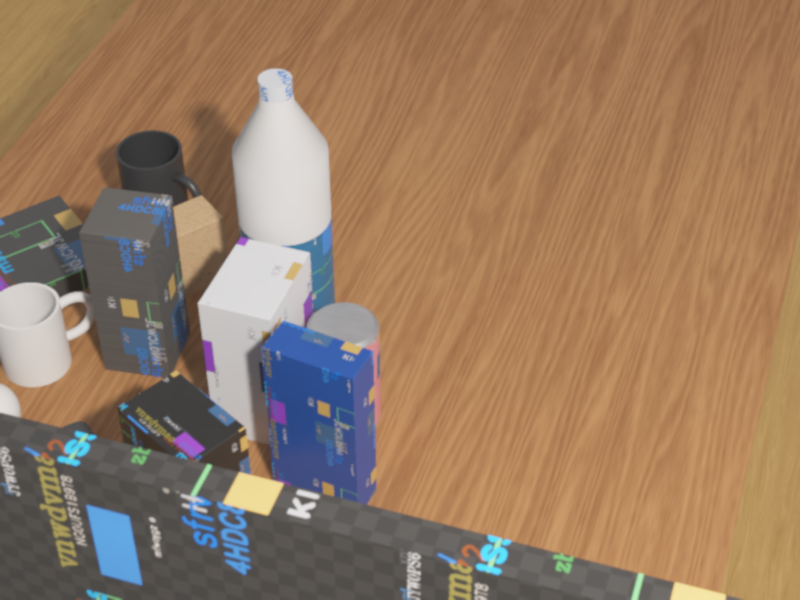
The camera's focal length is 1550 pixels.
From where the picture was taken, pixel (109,361) is about 5 feet away.
The distance of the box at pixel (136,281) from pixel (357,500) is about 1 foot.
The box at pixel (136,281) sits 5 feet from the camera.
The mug at pixel (41,342) has a depth from the camera of 5 feet.
Pixel (357,500) sits 5 feet from the camera.
The nearer to the camera, of pixel (265,343) and pixel (339,286), is pixel (265,343).
From the viewpoint of this photo, pixel (362,481) is 5 feet away.
